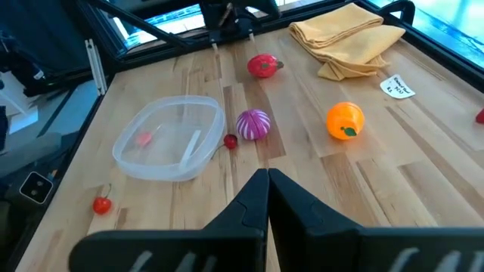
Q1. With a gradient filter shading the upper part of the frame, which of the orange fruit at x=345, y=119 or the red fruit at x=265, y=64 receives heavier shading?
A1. the red fruit

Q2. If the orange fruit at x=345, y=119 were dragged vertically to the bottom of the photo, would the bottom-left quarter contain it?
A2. no

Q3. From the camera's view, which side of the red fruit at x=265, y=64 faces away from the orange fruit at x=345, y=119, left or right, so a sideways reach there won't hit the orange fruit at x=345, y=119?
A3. left

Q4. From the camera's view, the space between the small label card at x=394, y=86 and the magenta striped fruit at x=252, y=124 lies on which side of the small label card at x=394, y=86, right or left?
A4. left

